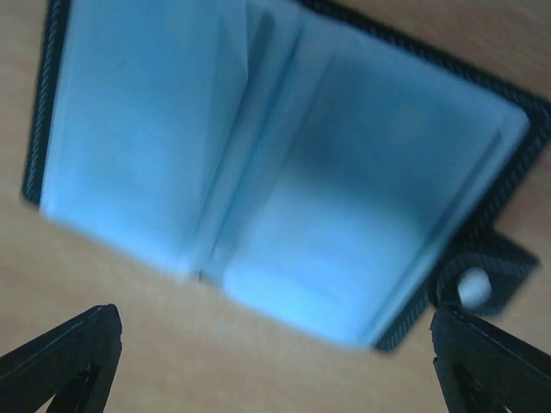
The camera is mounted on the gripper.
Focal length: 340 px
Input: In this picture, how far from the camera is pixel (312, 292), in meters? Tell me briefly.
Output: From where the picture was taken, pixel (312, 292) is about 0.119 m away.
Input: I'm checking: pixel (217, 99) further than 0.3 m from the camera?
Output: No
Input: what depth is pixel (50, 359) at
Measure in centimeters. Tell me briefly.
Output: The depth of pixel (50, 359) is 6.7 cm.
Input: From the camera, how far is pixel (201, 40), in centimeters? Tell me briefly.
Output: In this image, the depth of pixel (201, 40) is roughly 9.7 cm.
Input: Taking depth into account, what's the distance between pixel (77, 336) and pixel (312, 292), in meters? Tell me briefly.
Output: The distance from pixel (77, 336) to pixel (312, 292) is 0.072 m.
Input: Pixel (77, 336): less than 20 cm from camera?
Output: Yes
